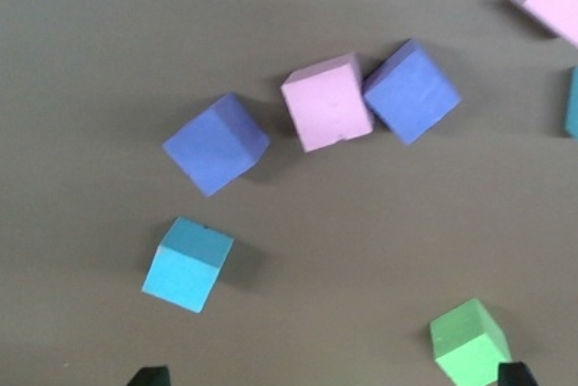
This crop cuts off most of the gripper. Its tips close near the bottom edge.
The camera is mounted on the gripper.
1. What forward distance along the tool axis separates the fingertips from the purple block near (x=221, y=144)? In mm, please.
324 mm from the fingertips.
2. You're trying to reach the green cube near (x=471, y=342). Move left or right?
Right!
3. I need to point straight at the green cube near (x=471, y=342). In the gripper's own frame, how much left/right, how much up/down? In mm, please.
Aligning the claw with the green cube near (x=471, y=342) in the end effector's frame takes 112 mm to the right and 159 mm down.
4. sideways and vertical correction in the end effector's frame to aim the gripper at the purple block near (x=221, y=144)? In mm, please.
The gripper should go 117 mm to the left and 44 mm up.
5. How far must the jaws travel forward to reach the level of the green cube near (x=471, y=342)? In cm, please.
The green cube near (x=471, y=342) is 37.6 cm ahead.
